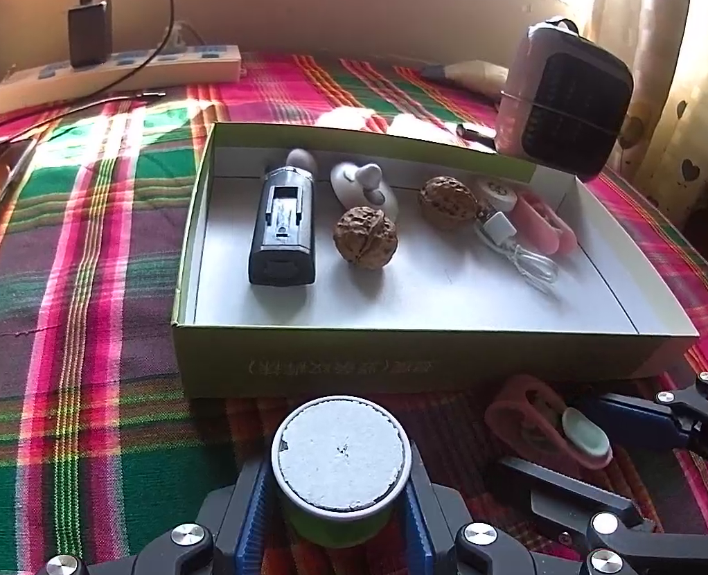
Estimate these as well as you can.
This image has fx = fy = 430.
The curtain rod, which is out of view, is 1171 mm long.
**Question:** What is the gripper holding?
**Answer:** A round object with a white top

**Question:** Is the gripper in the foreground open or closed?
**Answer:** It is closed around an object, with its jaws held apart by it.

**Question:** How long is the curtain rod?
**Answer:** The curtain rod is 1171 mm long.

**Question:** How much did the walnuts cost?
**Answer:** I can't tell the price of the walnuts from a photo.

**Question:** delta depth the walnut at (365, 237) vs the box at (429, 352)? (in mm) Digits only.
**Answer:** 47

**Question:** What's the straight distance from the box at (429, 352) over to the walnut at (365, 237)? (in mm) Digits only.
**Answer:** 65

